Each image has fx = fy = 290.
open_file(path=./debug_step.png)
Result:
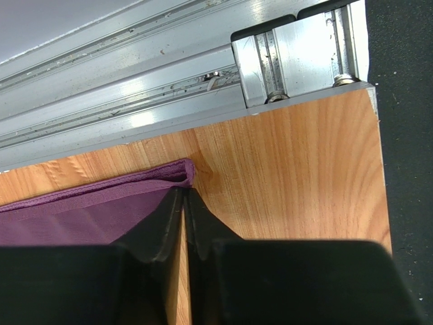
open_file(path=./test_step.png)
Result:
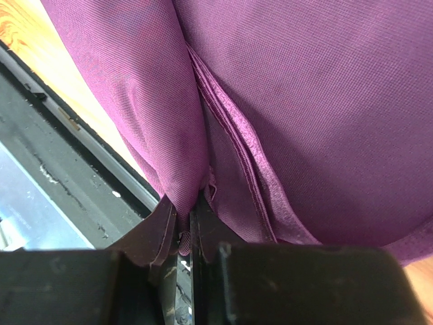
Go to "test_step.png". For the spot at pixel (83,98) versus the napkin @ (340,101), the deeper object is the spot at pixel (83,98).
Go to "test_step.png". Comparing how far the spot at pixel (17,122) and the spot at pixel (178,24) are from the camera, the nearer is the spot at pixel (178,24).
